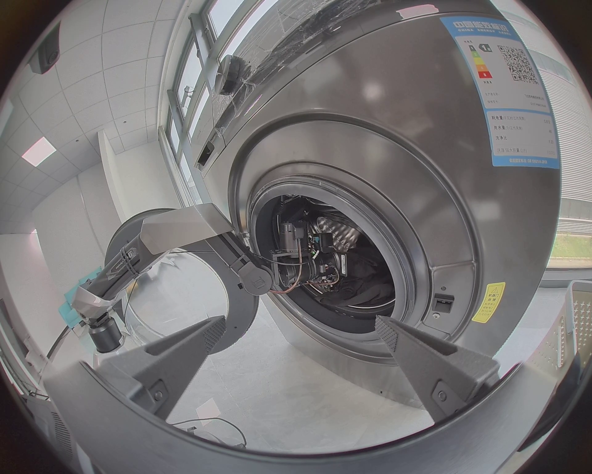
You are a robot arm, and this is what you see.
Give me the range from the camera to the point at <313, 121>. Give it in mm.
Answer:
Approx. 132 mm
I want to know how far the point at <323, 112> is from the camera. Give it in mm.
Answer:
Approx. 120 mm
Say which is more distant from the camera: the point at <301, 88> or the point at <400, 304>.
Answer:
The point at <400, 304>
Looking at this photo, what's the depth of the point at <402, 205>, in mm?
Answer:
Approx. 122 mm
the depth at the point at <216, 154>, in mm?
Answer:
Approx. 270 mm
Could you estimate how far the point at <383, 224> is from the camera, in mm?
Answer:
Approx. 142 mm
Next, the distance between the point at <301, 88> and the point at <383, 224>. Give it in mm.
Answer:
Approx. 152 mm
